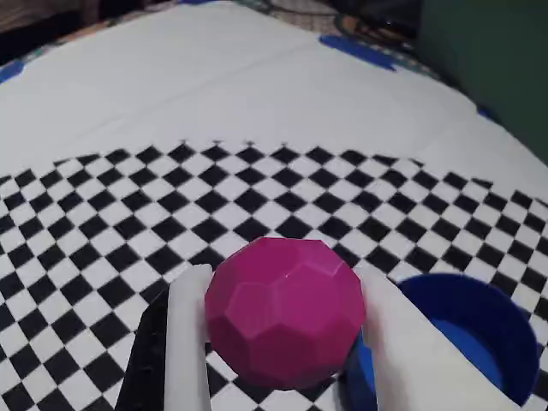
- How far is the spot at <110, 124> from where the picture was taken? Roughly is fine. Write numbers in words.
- Three hundred ninety millimetres
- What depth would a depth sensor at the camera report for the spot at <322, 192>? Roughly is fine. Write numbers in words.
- Three hundred forty-seven millimetres
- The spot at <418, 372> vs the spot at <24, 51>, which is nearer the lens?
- The spot at <418, 372>
